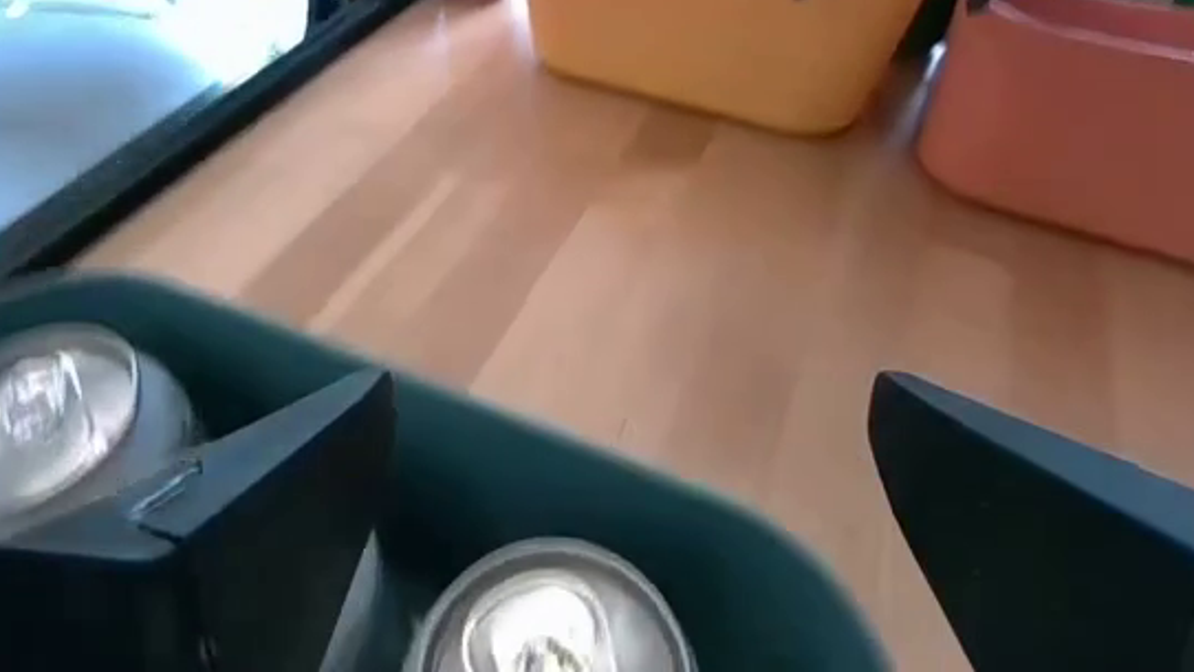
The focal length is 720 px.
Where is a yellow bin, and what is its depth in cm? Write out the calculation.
Position in the image: (668, 18)
Edges: (528, 5), (916, 8)
Span in pixels = √((916 - 528)² + (8 - 5)²) = 388 px
Real span ≈ 24.6 cm
Depth = focal length · real span / span in pixels = 720 · 24.6 / 388 = 45.6 cm
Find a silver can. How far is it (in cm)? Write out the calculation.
Position in the image: (551, 609)
Edges: (435, 604), (666, 604)
Span in pixels = 666 - 435 = 231 px
Real span ≈ 5.2 cm
Depth = focal length · real span / span in pixels = 720 · 5.2 / 231 = 16.2 cm
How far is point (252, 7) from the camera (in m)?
2.70
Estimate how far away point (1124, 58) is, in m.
0.34
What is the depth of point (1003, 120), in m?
0.39
